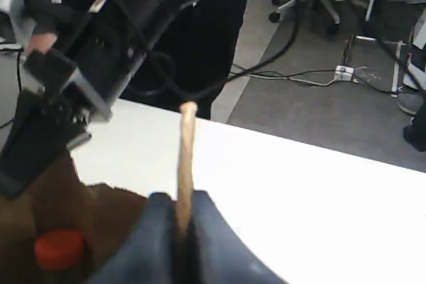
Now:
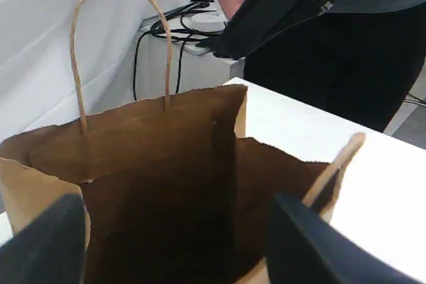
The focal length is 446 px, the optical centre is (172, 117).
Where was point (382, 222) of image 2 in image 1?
[237, 215]
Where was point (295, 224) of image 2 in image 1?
on the gripper
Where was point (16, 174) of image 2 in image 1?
out of view
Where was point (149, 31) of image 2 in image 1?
out of view
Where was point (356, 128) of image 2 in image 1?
[201, 124]
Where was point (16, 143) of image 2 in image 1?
out of view
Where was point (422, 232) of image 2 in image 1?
[272, 215]
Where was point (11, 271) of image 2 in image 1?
on the gripper
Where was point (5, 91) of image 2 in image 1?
out of view
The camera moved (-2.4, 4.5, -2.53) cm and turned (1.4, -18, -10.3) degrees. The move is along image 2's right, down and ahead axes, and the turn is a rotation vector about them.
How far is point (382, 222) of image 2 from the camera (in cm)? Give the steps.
In image 1: (237, 215)
Lens distortion: small
With the camera's turn undone = (237, 215) rotated by (-1.4, 18, 10.3) degrees = (370, 261)
Parallax in y = 261 - 222 = 39 px
Pixels from centre = 261 - 117 = 144 px
Depth = (focal length * move down - pixels from centre * move ahead) / parallax = (446 * 4.5 - 144 * (-2.53)) / 39 = (2007 - (-364.32)) / 39 = 2371.32 / 39 = 60.8 cm
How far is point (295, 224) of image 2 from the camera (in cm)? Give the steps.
In image 1: it moves with the camera, so can't triangulate
Depth: about 9.8 cm
